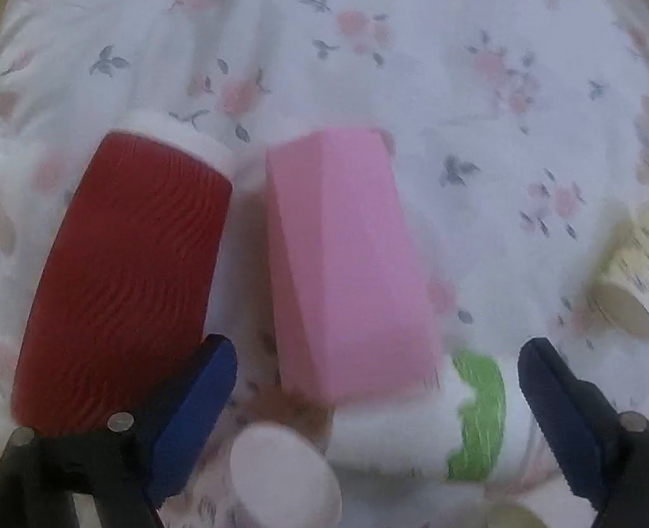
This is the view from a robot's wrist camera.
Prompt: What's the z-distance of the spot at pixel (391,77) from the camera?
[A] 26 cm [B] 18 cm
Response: [B]

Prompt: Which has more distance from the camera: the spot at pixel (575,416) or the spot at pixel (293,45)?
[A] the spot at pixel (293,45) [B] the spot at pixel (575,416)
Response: [A]

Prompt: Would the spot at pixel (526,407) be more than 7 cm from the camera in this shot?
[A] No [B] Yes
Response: [B]

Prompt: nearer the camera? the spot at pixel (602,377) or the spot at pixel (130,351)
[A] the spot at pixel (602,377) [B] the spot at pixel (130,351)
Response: [B]

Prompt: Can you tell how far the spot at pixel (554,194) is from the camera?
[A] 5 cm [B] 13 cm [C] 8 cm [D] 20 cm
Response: [D]

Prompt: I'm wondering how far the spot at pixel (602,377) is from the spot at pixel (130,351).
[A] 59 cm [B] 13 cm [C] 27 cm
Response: [C]

